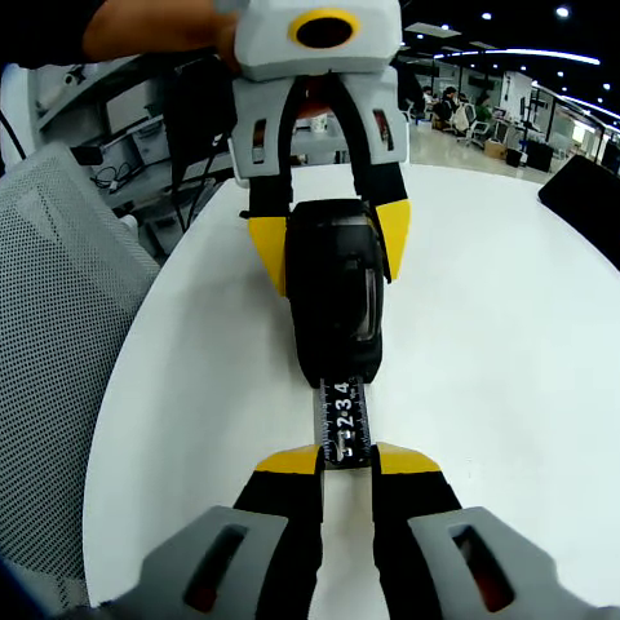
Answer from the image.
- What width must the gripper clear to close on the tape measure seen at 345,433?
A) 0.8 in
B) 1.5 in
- A
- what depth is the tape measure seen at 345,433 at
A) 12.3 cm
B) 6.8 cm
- A
